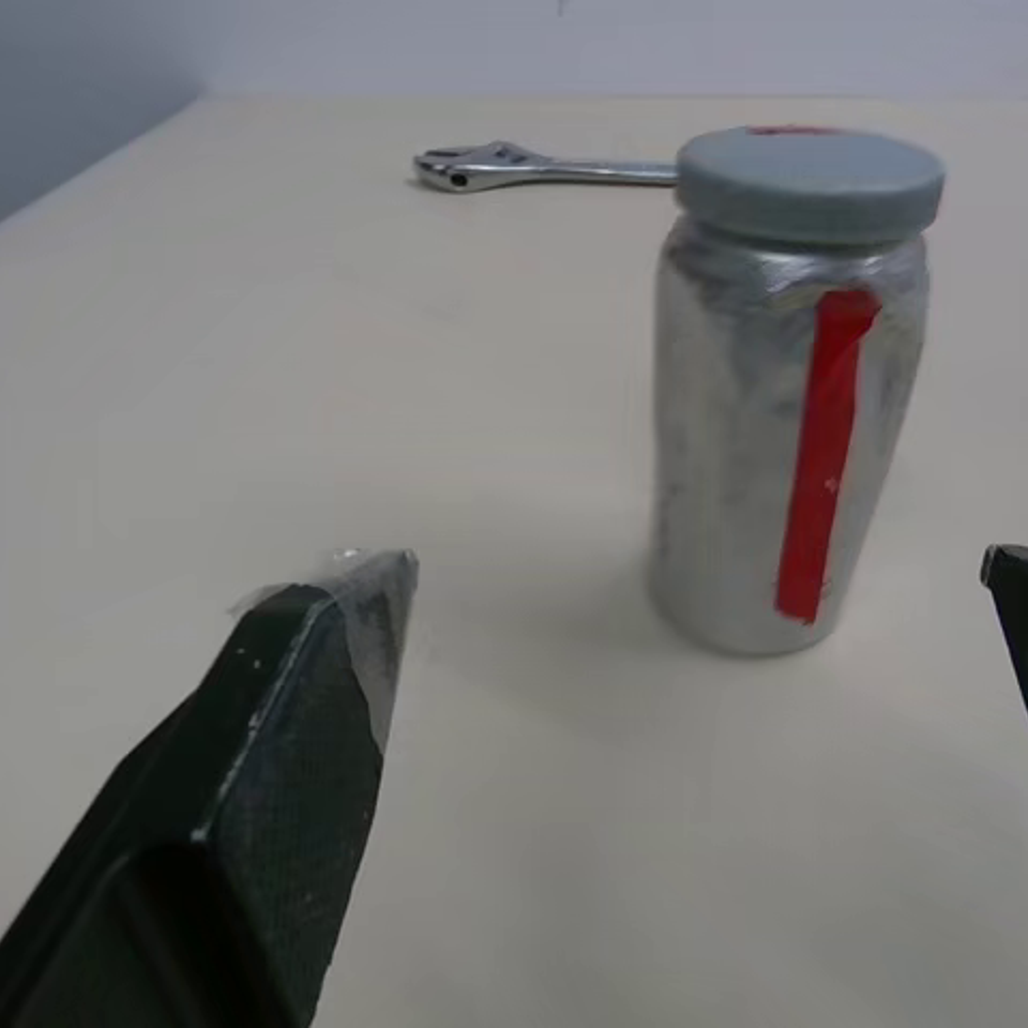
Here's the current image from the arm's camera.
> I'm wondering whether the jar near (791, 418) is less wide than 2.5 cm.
No.
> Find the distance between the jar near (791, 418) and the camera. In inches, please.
6.3 in from the camera.
